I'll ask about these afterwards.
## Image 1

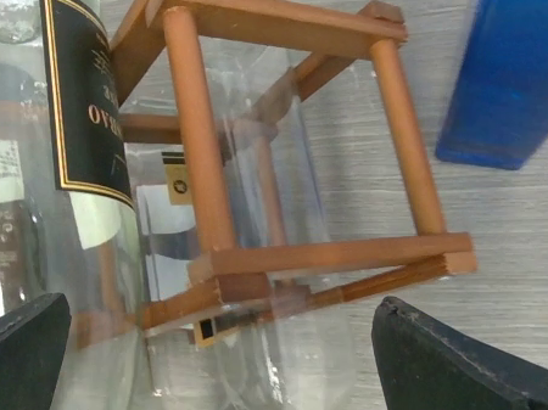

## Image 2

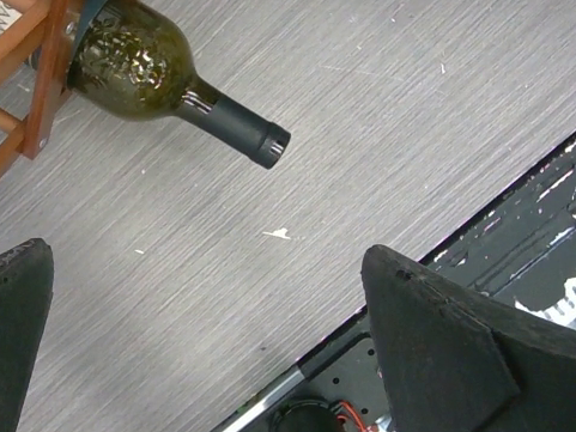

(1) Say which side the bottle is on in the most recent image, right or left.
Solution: left
